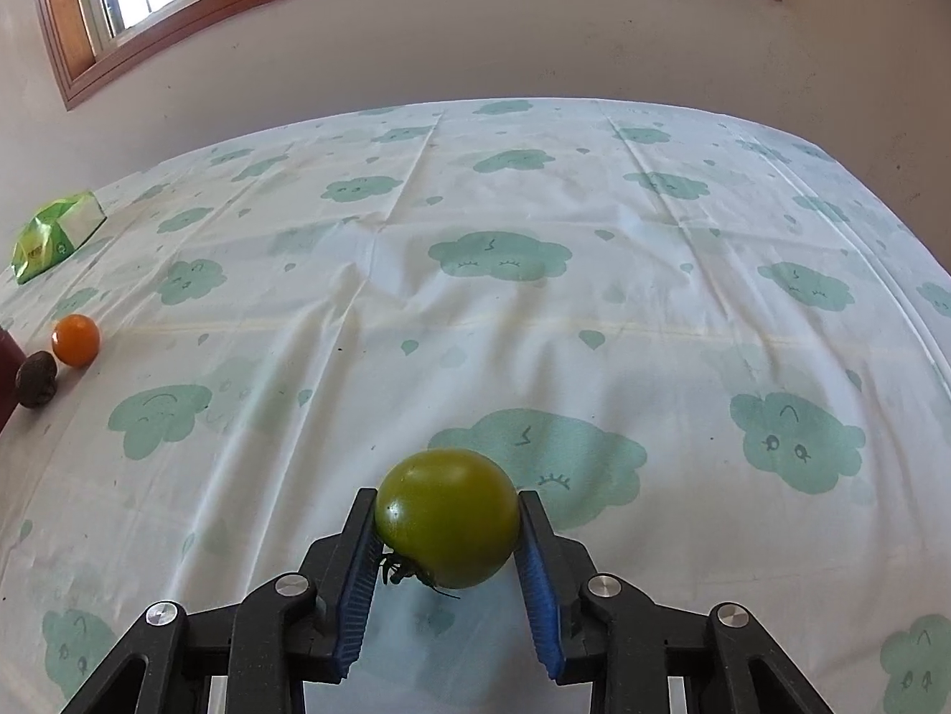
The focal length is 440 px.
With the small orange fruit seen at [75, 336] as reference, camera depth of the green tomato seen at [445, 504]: closer.
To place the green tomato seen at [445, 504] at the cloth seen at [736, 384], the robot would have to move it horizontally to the right in the image.
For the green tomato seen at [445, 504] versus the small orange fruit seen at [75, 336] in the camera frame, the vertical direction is down.
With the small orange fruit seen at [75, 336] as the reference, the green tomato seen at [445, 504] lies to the right in the picture.
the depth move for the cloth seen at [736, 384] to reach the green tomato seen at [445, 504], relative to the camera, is closer
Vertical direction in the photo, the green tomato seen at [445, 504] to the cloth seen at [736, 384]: up.
